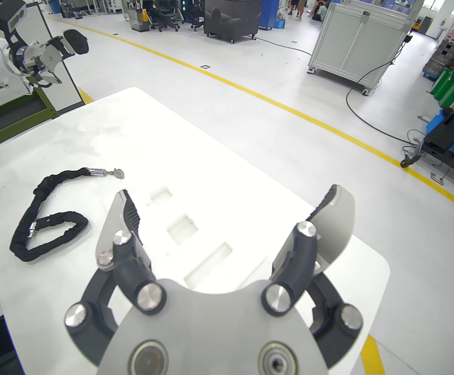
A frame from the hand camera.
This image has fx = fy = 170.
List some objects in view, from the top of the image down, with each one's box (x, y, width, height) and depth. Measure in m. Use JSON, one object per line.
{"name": "black office chair", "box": [152, 0, 31, 32], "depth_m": 3.245}
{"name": "blue cabinet", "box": [259, 0, 20, 29], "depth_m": 3.428}
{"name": "black office chair", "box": [187, 0, 18, 31], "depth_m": 3.401}
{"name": "dark gray armchair", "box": [204, 0, 58, 44], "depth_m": 2.652}
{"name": "gray metal cabinet", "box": [308, 0, 115, 95], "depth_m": 1.877}
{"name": "black office chair", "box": [61, 2, 22, 17], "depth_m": 4.025}
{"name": "blue bucket", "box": [274, 20, 11, 9], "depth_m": 3.920}

